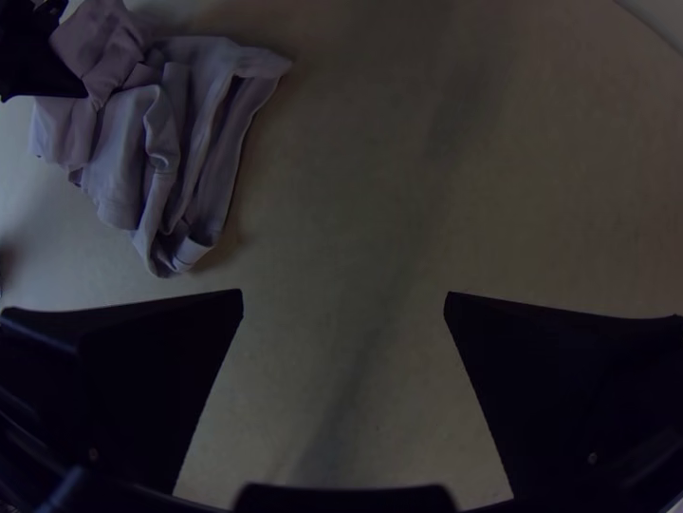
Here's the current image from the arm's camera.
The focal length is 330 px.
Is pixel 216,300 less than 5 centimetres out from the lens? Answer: No
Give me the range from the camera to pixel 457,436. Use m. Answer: ~0.22 metres
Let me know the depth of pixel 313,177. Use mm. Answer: ~225 millimetres
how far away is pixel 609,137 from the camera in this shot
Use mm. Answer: ~184 millimetres
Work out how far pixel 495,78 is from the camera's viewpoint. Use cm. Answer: ~20 centimetres
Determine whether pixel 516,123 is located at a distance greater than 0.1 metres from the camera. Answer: Yes
